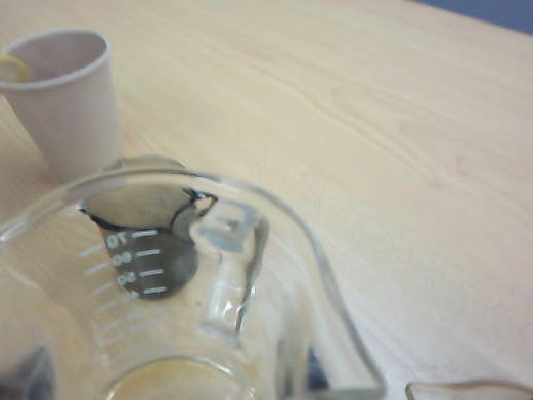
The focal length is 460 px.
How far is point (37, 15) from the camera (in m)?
0.593
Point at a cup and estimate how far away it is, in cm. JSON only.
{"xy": [63, 104], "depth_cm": 28.4}
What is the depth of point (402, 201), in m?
0.299
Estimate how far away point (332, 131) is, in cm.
35.9
